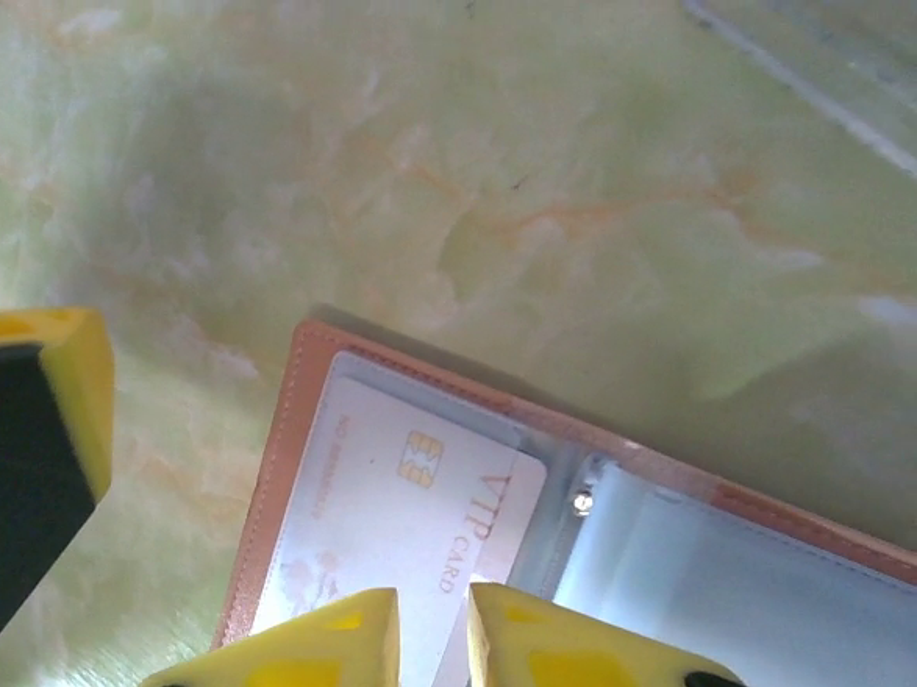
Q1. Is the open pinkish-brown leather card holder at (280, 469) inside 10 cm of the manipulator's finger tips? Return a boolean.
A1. True

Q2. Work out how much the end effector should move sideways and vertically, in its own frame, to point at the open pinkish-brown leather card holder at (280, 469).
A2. Left 4.0 cm / down 2.1 cm

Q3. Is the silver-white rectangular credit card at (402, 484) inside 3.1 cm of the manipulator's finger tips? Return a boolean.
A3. False

